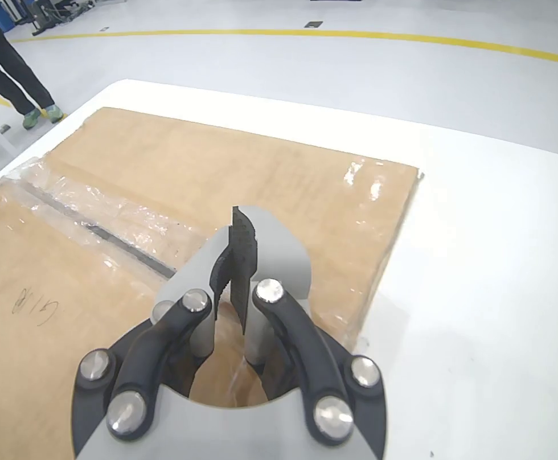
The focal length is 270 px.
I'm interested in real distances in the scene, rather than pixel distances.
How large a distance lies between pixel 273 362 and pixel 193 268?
0.136 feet

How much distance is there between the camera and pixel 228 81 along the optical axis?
178.7cm

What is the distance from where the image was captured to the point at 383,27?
74.03 inches

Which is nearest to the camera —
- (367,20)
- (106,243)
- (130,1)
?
(106,243)

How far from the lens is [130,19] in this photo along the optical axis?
2.934m

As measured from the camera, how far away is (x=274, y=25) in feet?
7.086

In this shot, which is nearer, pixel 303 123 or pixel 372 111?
pixel 303 123

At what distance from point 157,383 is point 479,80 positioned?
6.263 feet

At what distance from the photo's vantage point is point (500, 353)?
251 millimetres

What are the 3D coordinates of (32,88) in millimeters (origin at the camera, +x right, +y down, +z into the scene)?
(-1724, -1001, 1610)

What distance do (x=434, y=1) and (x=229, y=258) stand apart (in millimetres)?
2760

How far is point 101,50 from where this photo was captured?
249.8 centimetres

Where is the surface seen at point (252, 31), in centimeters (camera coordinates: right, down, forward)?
(-21.7, -162.0, 216.6)

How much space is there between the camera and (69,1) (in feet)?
11.940

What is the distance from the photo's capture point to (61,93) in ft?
6.772

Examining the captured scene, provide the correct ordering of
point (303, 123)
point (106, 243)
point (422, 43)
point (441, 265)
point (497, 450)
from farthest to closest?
point (422, 43)
point (303, 123)
point (441, 265)
point (497, 450)
point (106, 243)

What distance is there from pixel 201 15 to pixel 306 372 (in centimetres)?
345.3

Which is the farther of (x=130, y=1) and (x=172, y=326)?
(x=130, y=1)

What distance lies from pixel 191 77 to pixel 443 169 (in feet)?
6.612

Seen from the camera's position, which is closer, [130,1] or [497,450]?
[497,450]

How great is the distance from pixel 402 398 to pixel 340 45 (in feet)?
6.935

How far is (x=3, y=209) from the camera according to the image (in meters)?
0.198

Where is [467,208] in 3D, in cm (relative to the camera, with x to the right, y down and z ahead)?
(21.4, -2.4, 33.6)
